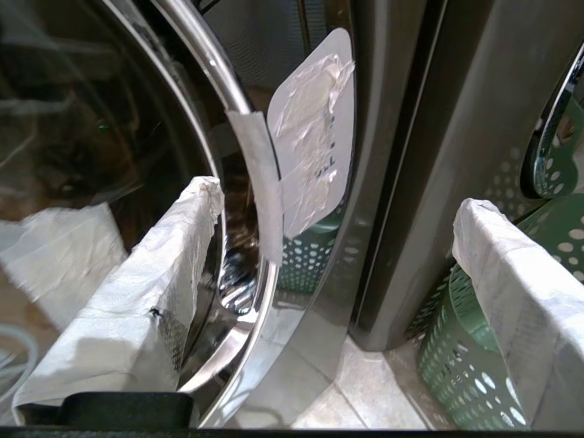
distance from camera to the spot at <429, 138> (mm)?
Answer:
Approximately 299 millimetres.
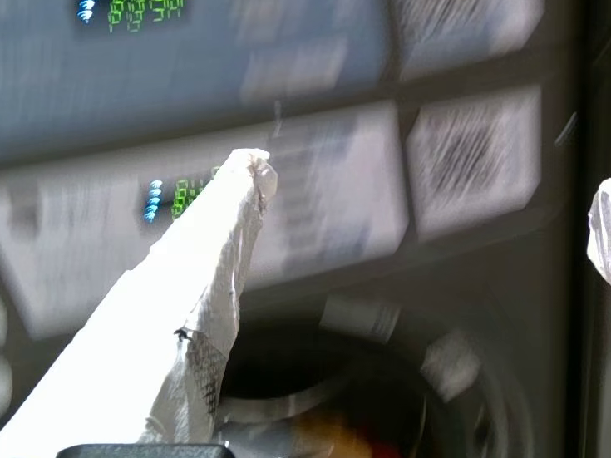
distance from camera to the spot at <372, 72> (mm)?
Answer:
Approximately 364 millimetres.
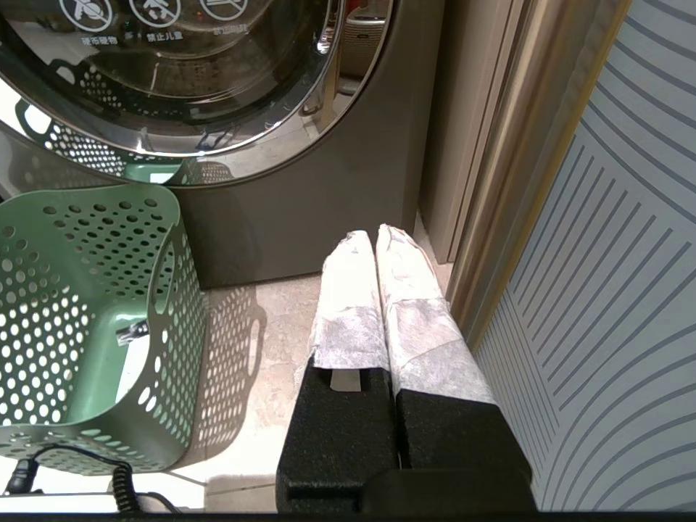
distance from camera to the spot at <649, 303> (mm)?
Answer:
Approximately 248 millimetres.
